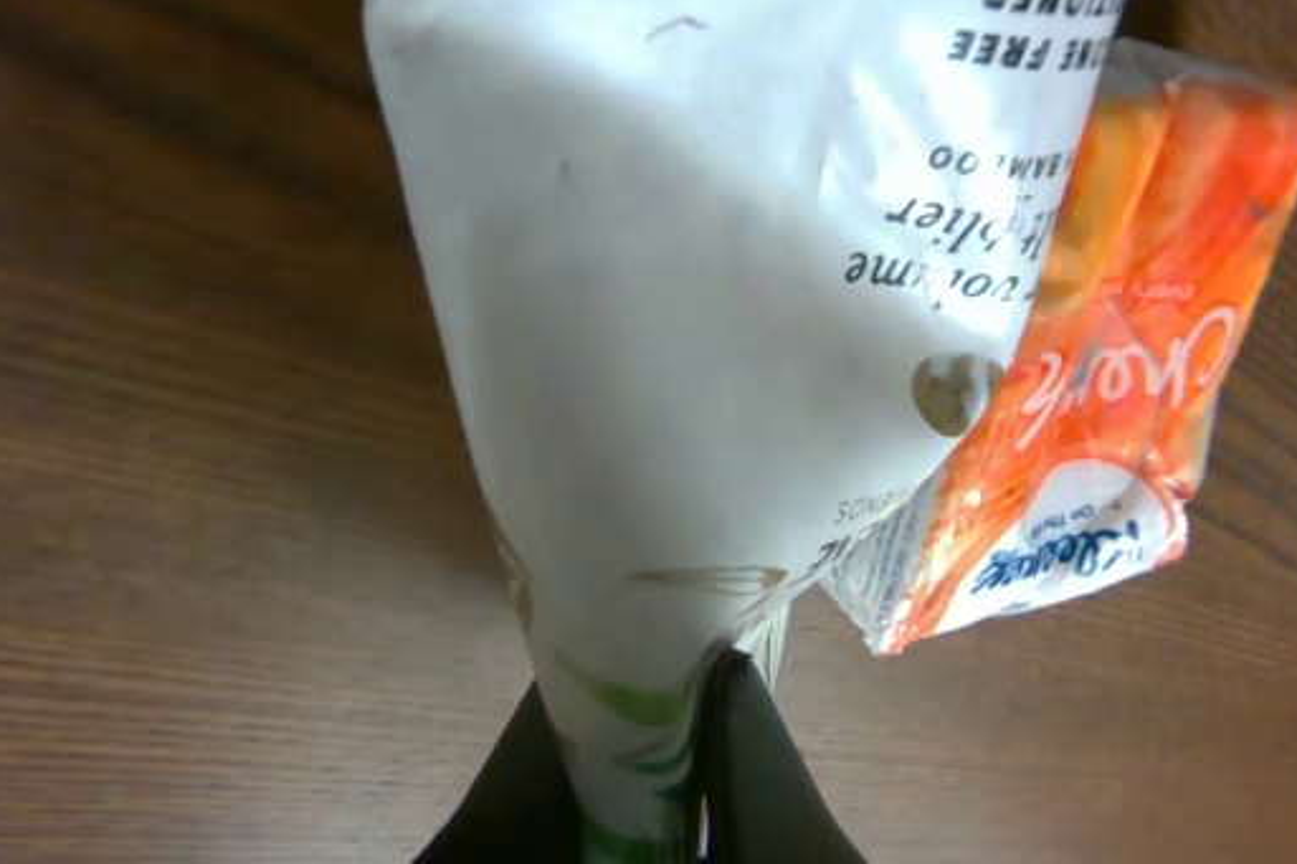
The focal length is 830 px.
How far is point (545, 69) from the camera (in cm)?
6.5
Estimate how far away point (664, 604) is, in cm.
7.8
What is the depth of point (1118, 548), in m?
0.123
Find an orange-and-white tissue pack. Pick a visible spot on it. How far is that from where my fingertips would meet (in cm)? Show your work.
Where the fingertips would meet: at (626, 707), depth ≈ 9.5 cm
Orange-and-white tissue pack: at (1044, 518), depth ≈ 11.6 cm
Forward = object depth - fingertip depth = 11.6 - 9.5 = 2.1 cm
Right of the fingertips ≈ 5.9 cm
Down from the fingertips ≈ -1.9 cm
Straight-line distance = √(forward² + right² + down²) = √(2.1² + 5.9² + (-1.9)²) = 6.5 cm
